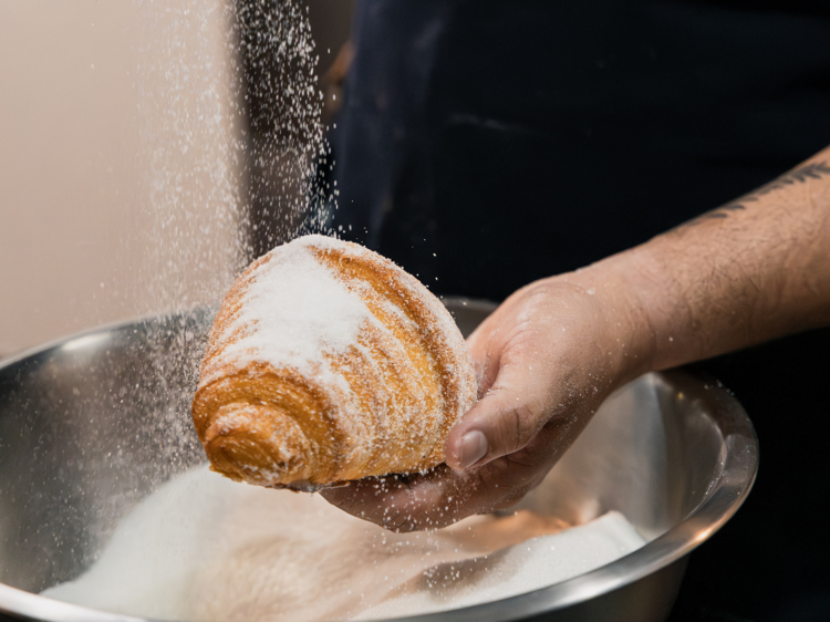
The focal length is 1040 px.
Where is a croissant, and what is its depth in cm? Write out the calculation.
Pixel: (330, 371)
Edges: (195, 397), (465, 344)
Apparent span = √((465 - 195)² + (397 - 344)²) = 275 px
Real span ≈ 10.5 cm
Distance from the camera = focal length × real span / apparent span = 1040 × 10.5 / 275 = 39.7 cm
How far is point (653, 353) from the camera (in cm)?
49.8
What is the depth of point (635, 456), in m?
0.521
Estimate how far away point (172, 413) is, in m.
0.526
